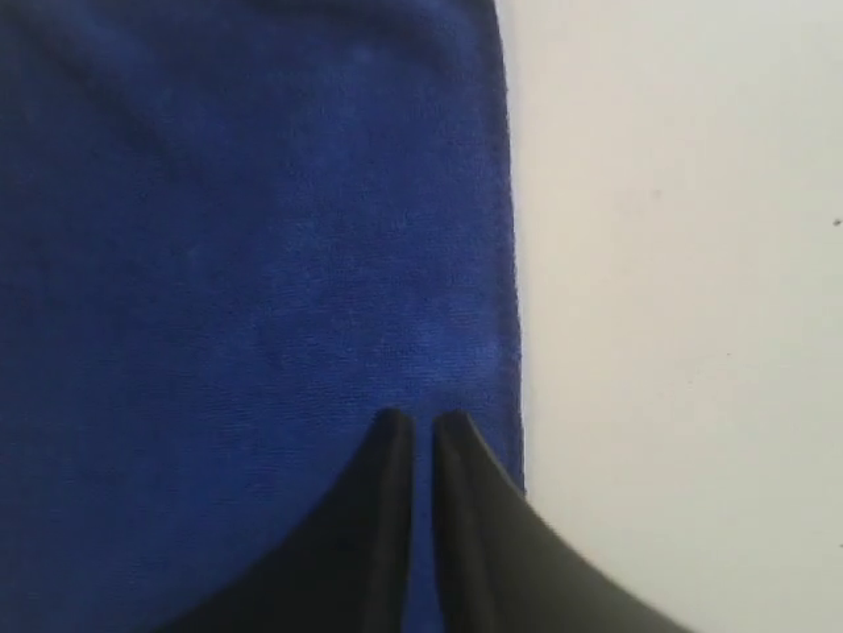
Does the extended centerline of the gripper come within 30 millimeters of the blue towel at pixel (256, 210)? (yes/no) Answer: No.
How much more must the gripper move forward for its fingers to be level with the blue towel at pixel (256, 210)? (in mm) Answer: About 93 millimeters.
